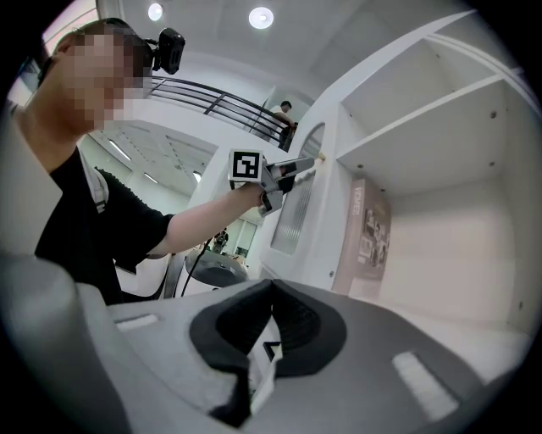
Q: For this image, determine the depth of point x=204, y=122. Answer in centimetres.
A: It's roughly 155.0 centimetres from the lens.
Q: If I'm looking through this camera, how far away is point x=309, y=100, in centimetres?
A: 260.7 centimetres from the camera.
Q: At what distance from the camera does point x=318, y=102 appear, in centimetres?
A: About 156.3 centimetres.
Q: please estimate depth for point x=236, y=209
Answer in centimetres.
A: Depth: 29.2 centimetres.
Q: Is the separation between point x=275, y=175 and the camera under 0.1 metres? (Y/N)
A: N
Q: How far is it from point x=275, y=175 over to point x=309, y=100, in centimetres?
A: 388.7 centimetres
